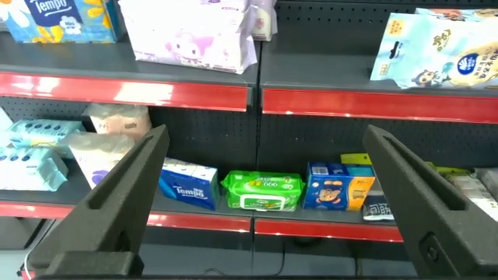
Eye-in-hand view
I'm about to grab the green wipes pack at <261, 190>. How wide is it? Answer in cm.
About 9.8 centimeters
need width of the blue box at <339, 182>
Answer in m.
About 0.154 meters
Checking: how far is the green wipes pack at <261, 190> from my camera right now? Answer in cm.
About 62.3 centimeters
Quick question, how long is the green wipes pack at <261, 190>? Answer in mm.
About 180 millimeters
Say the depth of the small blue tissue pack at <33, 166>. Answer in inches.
About 25.6 inches
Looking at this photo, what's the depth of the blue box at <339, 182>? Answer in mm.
About 621 millimeters
